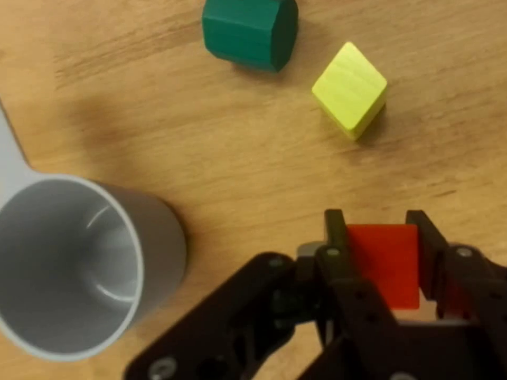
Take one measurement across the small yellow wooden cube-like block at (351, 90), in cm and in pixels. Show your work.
Physical size ~ 2.9 cm
Edge pixels: (328, 113), (375, 67)
Size in pixels = sqrt((375 - 328)**2 + (113 - 67)**2) = 66 px
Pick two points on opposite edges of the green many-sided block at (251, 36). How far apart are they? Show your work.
Physical size ~ 5.0 cm
Edge pixels: (203, 36), (296, 36)
Size in pixels = 296 - 203 = 93 px
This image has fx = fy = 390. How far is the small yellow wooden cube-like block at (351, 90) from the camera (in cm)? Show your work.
Depth = focal length * physical size / size in pixels = 390 * 2.9 / 66 = 17.1 cm
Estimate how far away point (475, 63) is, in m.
0.201
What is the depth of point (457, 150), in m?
0.202
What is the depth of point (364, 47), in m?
0.211
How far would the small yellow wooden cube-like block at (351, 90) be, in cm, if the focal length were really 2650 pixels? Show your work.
Depth = focal length * physical size / size in pixels = 2650 * 2.9 / 66 = 116.4 cm
